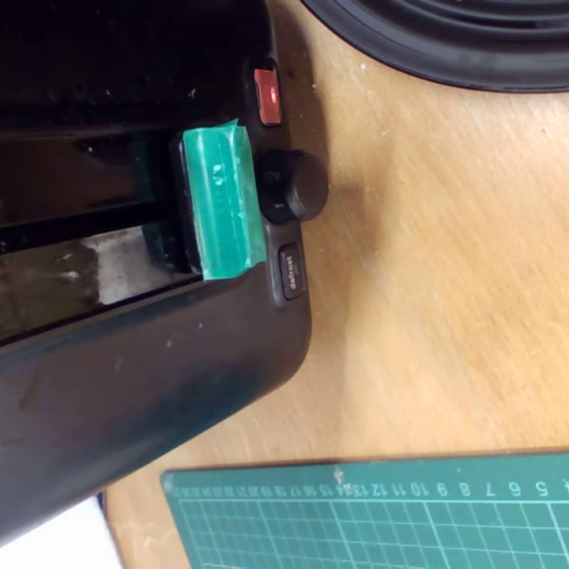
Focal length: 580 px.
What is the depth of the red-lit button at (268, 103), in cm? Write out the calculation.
Actual size ≈ 2.5 cm
Edges: (264, 69), (272, 125)
Apparent size = √((272 - 264)² + (125 - 69)²) = 57 px
Distance = focal length × actual size / apparent size = 580 × 2.5 / 57 = 25.4 cm
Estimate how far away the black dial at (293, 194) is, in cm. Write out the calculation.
Actual size ≈ 3.1 cm
Edges: (290, 150), (296, 221)
Apparent size = √((296 - 290)² + (221 - 150)²) = 71 px
Distance = focal length × actual size / apparent size = 580 × 3.1 / 71 = 25.3 cm
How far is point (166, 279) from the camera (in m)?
0.232
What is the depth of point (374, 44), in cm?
27.0
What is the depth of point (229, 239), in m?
0.236
